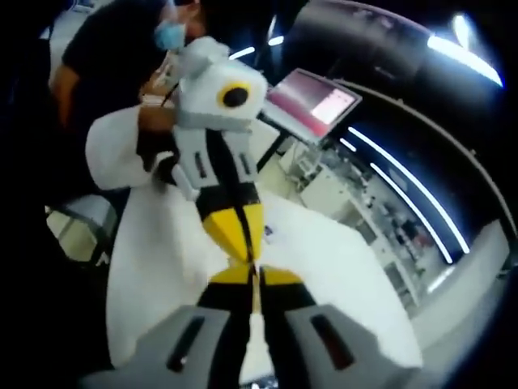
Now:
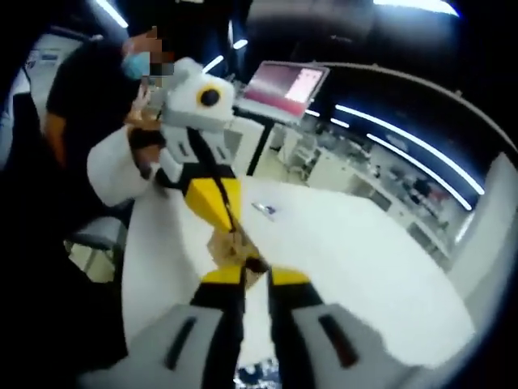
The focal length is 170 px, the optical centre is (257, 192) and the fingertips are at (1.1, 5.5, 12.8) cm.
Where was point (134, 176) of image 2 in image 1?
[136, 164]
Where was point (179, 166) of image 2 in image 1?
[195, 191]
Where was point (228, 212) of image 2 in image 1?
[248, 250]
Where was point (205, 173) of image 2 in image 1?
[226, 201]
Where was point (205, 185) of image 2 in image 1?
[226, 217]
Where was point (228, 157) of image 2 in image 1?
[253, 171]
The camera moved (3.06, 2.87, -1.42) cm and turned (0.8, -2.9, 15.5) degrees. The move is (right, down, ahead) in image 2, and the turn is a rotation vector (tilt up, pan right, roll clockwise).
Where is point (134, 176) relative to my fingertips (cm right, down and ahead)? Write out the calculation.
In image 1: (136, 164)
Lens distortion: too large to triangulate
Depth ≈ 19.6 cm
Right of the camera ≈ -17.6 cm
Down from the camera ≈ -2.3 cm
From the fingertips = (right, down, depth) - fingertips = (-17.6, -2.3, 19.6) - (1.1, 5.5, 12.8) = (-18.7, -7.8, 6.8) cm
Between the fingers? no
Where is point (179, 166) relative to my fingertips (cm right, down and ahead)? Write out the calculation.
In image 1: (195, 191)
Lens distortion: too large to triangulate
Depth ≈ 13.4 cm
Right of the camera ≈ -6.7 cm
Down from the camera ≈ -2.2 cm
From the fingertips = (right, down, depth) - fingertips = (-6.7, -2.2, 13.4) - (1.1, 5.5, 12.8) = (-7.8, -7.7, 0.6) cm
Between the fingers? no
